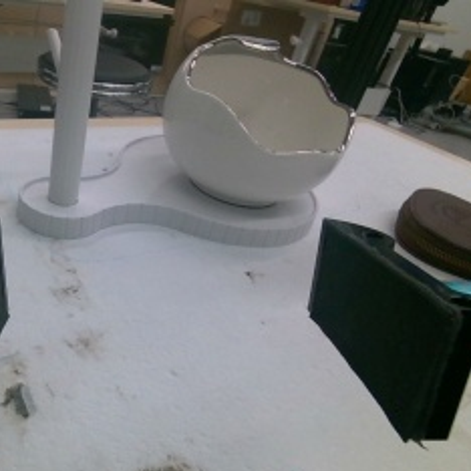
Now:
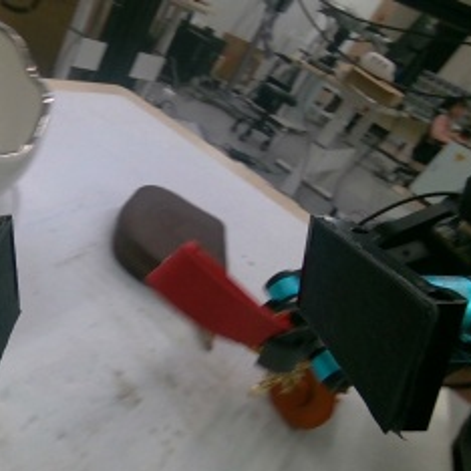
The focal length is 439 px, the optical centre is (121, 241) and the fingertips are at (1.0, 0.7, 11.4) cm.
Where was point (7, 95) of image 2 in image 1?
[315, 117]
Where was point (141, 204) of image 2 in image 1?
[422, 201]
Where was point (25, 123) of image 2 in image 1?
[336, 133]
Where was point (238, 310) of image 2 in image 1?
out of view
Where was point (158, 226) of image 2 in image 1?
[443, 217]
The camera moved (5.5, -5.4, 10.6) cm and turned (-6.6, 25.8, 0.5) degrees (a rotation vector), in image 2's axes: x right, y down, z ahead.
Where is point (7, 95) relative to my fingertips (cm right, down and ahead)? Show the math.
Same point in image 1: (315, 117)
Lens distortion: small
Without the rotation = (315, 117) rotated by (6.6, -25.8, -0.5) degrees = (108, 72)
Shift in x = 108 − 7 = 101 px
Pixels from centre = 108 − 121 = -13 px
Depth = (focal length × move right − pixels from centre × move ahead) ÷ shift = (439 × 5.5 − (-13) × 10.6) ÷ 101 = (2414.5 − (-137.8)) ÷ 101 = 2552.3 ÷ 101 = 25.3 cm
Right of the camera = (x − centre x) × depth ÷ focal length = (7 − 121) × 25.3 ÷ 439 = -6.6 cm
Down from the camera = (y − centre y) × depth ÷ focal length = (95 − 241) × 25.3 ÷ 439 = -8.4 cm
Offset = (right, down, depth) − fingertips = (-6.6, -8.4, 25.3) − (1.0, 0.7, 11.4) = (-7.6, -9.1, 13.9) cm
If I closed now, would that point be between the fingertips? no
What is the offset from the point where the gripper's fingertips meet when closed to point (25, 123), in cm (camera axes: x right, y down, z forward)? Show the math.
Same point in image 1: (336, 133)
Lens distortion: small
Without the rotation = (336, 133) rotated by (6.6, -25.8, -0.5) degrees = (125, 90)
Shift in x = 125 − 25 = 100 px
Pixels from centre = 125 − 121 = 4 px
Depth = (focal length × move right − pixels from centre × move ahead) ÷ shift = (439 × 5.5 − 4 × 10.6) ÷ 100 = (2414.5 − 42.4) ÷ 100 = 2372.1 ÷ 100 = 23.7 cm
Right of the camera = (x − centre x) × depth ÷ focal length = (25 − 121) × 23.7 ÷ 439 = -5.2 cm
Down from the camera = (y − centre y) × depth ÷ focal length = (123 − 241) × 23.7 ÷ 439 = -6.4 cm
Offset = (right, down, depth) − fingertips = (-5.2, -6.4, 23.7) − (1.0, 0.7, 11.4) = (-6.2, -7.1, 12.3) cm
If I closed now, would that point be between the fingertips? no
